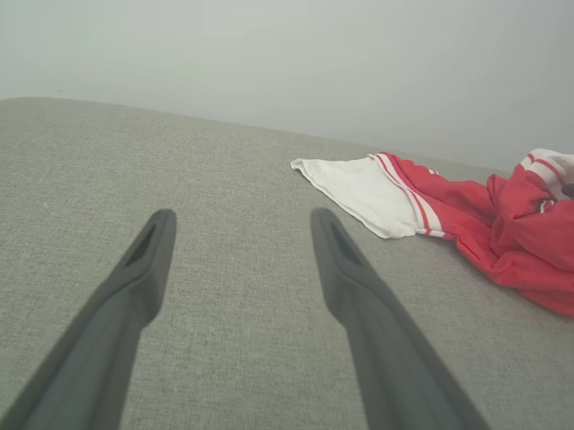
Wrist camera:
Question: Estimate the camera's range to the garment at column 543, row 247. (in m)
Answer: 0.272 metres.

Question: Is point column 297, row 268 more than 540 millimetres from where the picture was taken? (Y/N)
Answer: N.

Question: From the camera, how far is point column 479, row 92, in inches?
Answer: 27.1 inches.

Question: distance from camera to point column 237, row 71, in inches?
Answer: 24.4 inches.

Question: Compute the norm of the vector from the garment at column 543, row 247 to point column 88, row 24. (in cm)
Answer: 70.9 centimetres.

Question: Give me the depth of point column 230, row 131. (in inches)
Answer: 18.0 inches.

